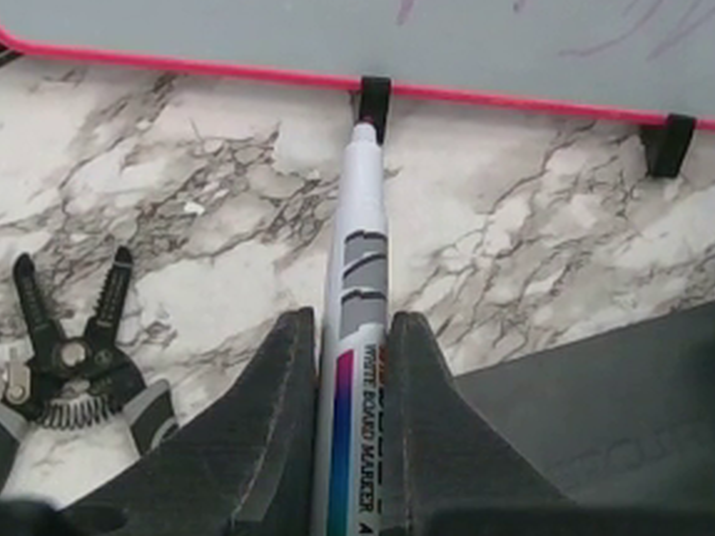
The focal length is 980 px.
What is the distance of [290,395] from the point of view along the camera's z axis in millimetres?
110

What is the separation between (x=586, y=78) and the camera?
0.432m

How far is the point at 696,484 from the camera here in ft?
1.229

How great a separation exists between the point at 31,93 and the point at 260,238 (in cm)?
12.3

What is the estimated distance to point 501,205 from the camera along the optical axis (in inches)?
17.43

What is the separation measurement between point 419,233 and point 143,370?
131mm

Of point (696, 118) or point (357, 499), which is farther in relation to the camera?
point (696, 118)

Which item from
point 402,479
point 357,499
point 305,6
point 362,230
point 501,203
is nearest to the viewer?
point 402,479

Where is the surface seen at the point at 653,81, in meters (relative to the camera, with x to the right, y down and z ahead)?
(0.134, -0.085, 0.433)

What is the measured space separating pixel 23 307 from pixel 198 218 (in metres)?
0.080

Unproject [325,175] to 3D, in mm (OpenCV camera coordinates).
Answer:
(-14, -42, 438)

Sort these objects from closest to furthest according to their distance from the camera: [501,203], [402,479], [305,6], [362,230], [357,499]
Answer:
[402,479] < [357,499] < [362,230] < [305,6] < [501,203]

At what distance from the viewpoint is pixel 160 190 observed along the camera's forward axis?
425mm

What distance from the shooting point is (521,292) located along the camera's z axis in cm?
42.6

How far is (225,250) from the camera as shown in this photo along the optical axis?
417 mm

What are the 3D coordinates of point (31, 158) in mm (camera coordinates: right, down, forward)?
(-140, -47, 424)

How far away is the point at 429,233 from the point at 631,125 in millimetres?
121

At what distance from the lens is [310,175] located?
1.433 ft

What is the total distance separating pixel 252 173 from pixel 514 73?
4.90 inches

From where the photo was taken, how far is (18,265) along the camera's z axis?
0.395m

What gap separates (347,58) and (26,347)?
0.178 meters

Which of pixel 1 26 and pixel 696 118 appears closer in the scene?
pixel 1 26

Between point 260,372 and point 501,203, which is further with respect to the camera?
point 501,203
